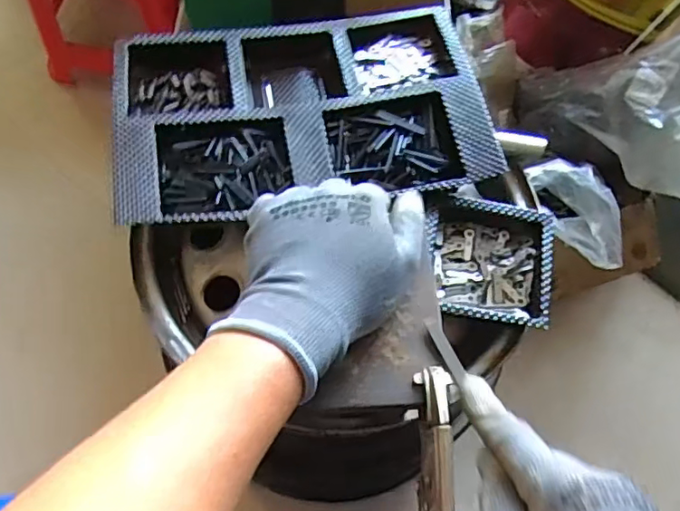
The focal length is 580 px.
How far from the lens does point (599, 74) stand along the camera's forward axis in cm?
74.5

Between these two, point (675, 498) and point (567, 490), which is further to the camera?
point (675, 498)

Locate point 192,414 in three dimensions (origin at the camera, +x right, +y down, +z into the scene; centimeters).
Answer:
(-6.3, 6.8, 25.1)

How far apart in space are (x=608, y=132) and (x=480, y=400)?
561 millimetres

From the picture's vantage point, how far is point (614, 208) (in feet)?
2.301

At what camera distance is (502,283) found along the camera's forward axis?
50.5cm

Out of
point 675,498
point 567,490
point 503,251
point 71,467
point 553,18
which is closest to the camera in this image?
point 71,467

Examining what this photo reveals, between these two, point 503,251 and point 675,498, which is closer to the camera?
point 503,251

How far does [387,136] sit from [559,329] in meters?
0.471

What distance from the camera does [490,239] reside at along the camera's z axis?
20.75 inches

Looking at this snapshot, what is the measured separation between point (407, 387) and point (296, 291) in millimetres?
88

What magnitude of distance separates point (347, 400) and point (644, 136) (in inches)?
23.26

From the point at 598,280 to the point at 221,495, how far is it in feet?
2.198

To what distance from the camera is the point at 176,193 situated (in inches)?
18.99

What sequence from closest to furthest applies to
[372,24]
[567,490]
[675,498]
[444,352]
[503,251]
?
[567,490]
[444,352]
[503,251]
[372,24]
[675,498]

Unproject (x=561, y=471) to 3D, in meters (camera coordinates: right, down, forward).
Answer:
(0.100, 0.097, 0.264)

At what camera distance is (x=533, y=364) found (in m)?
0.825

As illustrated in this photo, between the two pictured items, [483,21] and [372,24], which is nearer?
[372,24]

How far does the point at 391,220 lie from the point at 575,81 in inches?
21.32

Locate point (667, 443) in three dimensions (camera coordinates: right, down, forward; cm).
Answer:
(44.8, 25.7, 79.9)

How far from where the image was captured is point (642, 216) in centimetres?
78.0

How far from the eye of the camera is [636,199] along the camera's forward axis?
2.570 feet

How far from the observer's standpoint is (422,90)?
541 millimetres
